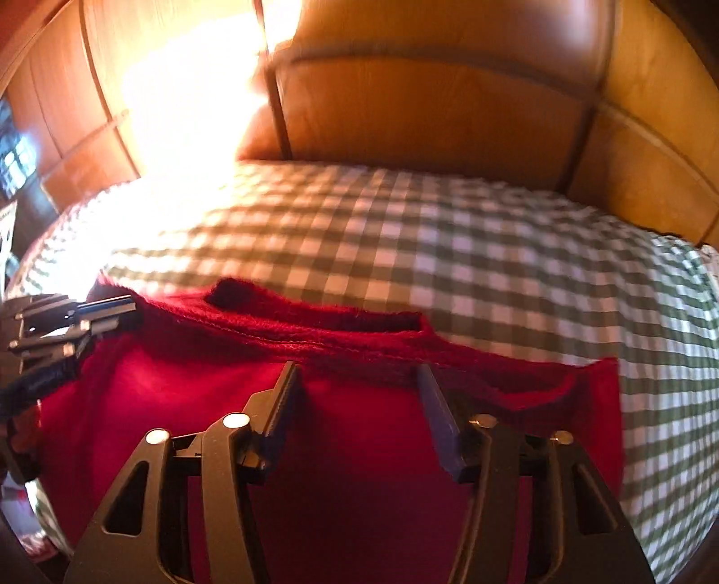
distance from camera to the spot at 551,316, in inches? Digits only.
6.5

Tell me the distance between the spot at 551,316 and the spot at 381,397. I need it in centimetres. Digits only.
14.2

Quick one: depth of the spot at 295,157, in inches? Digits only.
13.4

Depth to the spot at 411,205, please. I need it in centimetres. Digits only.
22.9

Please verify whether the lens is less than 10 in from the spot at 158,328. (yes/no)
yes

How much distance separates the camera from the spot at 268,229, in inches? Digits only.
8.7

